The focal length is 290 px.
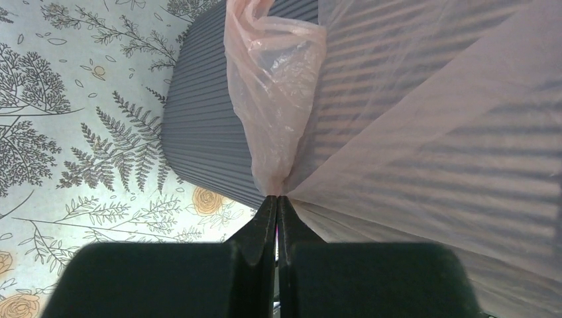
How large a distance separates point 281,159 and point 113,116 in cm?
17.5

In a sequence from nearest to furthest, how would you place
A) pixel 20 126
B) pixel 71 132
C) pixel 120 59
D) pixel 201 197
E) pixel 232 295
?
pixel 232 295 < pixel 20 126 < pixel 71 132 < pixel 120 59 < pixel 201 197

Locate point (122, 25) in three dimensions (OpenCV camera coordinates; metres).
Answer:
(-0.138, -0.118, 0.244)

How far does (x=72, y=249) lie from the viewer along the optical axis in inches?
9.02

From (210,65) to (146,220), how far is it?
0.518 feet

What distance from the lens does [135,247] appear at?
34 millimetres

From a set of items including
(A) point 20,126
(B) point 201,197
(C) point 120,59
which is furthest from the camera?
(B) point 201,197

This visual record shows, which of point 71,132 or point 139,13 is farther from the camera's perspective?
point 139,13

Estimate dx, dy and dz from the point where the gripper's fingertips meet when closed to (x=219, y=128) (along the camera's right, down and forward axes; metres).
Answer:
(-0.044, -0.044, 0.063)

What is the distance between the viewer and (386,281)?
0.103 feet

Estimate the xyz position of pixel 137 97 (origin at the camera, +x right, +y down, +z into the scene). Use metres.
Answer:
(-0.131, -0.059, 0.257)

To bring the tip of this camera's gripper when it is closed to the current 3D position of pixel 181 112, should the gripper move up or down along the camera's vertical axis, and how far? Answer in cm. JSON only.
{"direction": "up", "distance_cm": 6.2}

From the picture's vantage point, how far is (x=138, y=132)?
0.259 meters

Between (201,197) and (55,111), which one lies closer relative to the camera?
(55,111)

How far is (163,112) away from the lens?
275 mm

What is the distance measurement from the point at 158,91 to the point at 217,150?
0.105 m

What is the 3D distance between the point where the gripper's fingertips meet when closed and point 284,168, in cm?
1.6

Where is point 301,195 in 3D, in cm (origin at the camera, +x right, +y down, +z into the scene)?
(1.0, 1.8, 15.0)

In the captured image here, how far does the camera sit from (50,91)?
21.2 cm

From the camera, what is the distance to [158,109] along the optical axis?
0.271 meters

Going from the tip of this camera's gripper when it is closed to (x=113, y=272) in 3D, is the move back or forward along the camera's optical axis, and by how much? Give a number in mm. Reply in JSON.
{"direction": "back", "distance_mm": 118}

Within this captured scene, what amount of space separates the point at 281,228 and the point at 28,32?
0.238m

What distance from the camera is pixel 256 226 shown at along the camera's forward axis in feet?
0.324

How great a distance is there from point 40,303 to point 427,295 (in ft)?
0.953

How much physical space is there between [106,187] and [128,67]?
10.7cm

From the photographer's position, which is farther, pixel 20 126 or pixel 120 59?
pixel 120 59

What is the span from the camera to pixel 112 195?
24.8 centimetres
